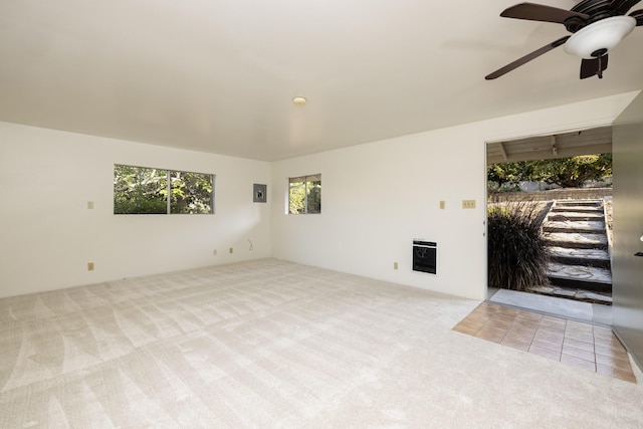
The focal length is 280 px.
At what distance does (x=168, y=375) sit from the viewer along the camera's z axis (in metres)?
1.96

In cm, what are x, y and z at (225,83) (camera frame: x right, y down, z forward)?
(-90, -122, 260)

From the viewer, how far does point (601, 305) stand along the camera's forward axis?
3.50 meters

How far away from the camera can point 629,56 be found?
6.92 feet

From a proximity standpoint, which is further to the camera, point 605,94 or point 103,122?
point 103,122

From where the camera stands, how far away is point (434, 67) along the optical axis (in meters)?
2.30

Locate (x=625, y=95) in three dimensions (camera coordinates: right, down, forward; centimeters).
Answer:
(309, -121, 283)

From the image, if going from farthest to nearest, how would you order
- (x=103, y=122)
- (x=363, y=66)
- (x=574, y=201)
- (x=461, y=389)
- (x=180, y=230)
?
(x=574, y=201) > (x=180, y=230) > (x=103, y=122) > (x=363, y=66) > (x=461, y=389)

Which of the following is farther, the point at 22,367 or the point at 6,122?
the point at 6,122

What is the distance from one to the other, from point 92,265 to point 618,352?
6.50 m

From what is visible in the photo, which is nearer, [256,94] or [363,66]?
[363,66]

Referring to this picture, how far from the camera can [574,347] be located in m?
2.43

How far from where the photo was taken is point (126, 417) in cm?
157

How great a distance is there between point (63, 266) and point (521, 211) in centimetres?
735

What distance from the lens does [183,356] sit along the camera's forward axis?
2.22m

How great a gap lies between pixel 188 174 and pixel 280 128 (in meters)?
2.65

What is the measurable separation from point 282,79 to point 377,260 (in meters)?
3.32

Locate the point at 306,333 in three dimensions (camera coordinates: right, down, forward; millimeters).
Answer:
(-139, 1127, 2643)

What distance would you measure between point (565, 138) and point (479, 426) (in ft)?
15.4

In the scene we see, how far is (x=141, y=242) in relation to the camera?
4918 millimetres

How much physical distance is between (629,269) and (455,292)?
5.98 feet

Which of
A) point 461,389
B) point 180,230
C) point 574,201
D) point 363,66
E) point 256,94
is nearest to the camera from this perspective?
point 461,389

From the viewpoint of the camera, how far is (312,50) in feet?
6.78
